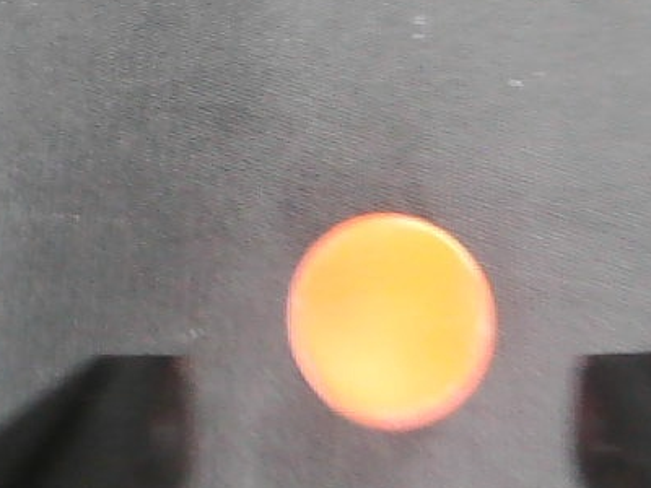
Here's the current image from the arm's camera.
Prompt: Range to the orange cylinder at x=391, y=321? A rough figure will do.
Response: roughly 17 cm

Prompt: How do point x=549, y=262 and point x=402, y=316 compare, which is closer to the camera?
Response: point x=402, y=316

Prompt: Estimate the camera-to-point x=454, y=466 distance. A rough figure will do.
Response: roughly 23 cm

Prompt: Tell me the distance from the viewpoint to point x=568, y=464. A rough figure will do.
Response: roughly 23 cm

